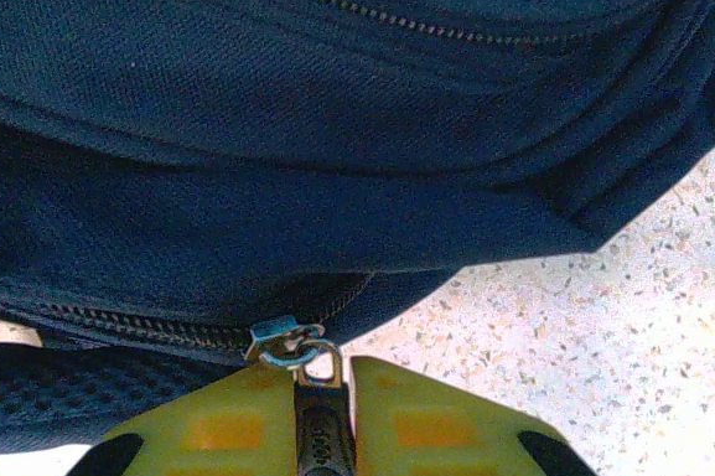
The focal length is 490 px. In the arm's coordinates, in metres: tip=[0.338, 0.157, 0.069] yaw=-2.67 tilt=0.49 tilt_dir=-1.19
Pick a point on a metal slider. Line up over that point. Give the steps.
Metal slider: pixel (281, 336)
Where the gripper would land: (327, 382)
Gap right in the image ≈ -0.009 m
Gap up in the image ≈ 0.010 m
Image right, in the arm's axes = (cos(yaw), sin(yaw)) = (cos(-2.67), sin(-2.67)) = (-0.891, -0.454)
Image up, in the arm's axes = (-sin(yaw), cos(yaw)) = (0.454, -0.891)
Move = gap right × image right + gap up × image up = -0.009 × (-0.891, -0.454) + 0.010 × (0.454, -0.891) = (0.013, -0.005) m
Target = tip + move = (0.338, 0.157) + (0.013, -0.005) = (0.351, 0.152) m
Length of the move = √(0.013² + (-0.005)²) = 0.014 m
Lined up before the move (within 0.02 m)? 0.014 < 0.02, so yes
